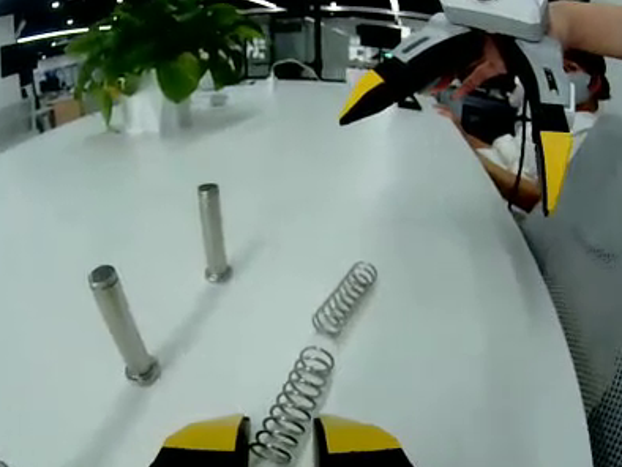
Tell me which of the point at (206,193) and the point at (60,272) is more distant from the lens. point at (60,272)
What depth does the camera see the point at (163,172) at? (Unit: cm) 37.4
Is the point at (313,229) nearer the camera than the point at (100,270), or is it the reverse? point at (100,270)
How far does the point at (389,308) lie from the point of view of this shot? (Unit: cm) 18.6
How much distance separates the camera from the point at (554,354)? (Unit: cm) 15.3
